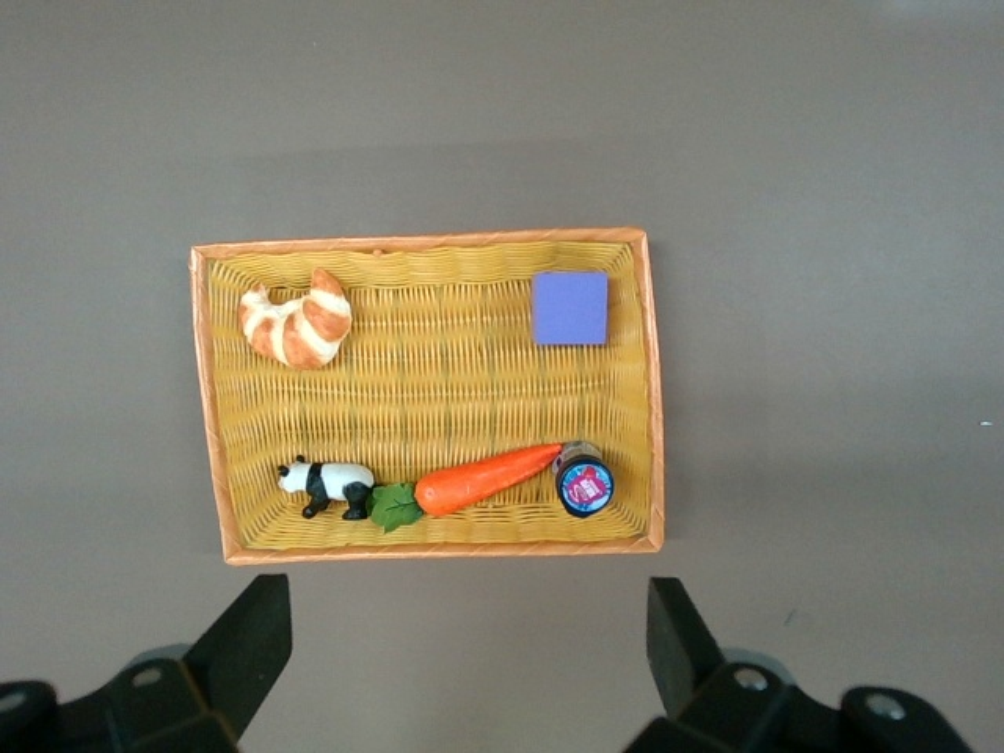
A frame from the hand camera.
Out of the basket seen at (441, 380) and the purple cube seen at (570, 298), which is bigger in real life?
basket
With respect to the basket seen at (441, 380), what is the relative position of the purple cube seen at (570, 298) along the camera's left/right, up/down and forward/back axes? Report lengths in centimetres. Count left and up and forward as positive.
(-12, +7, -7)
